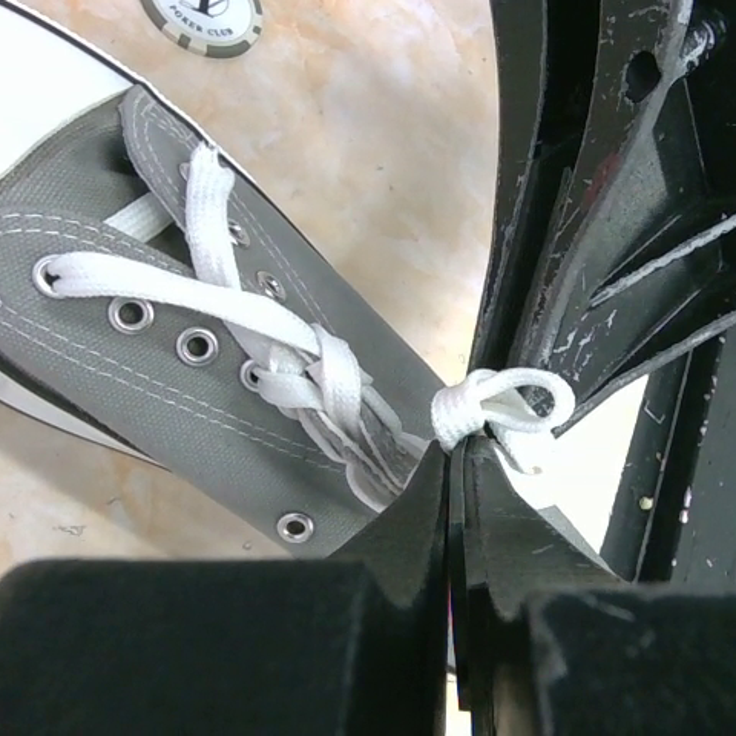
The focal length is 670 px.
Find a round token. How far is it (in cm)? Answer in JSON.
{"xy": [200, 34], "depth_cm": 21.7}
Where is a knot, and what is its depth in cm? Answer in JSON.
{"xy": [476, 405], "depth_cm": 13.3}
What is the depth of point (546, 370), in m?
0.139
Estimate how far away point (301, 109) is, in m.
0.236
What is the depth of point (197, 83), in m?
0.216
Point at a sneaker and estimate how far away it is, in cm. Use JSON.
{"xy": [37, 226], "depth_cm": 13.9}
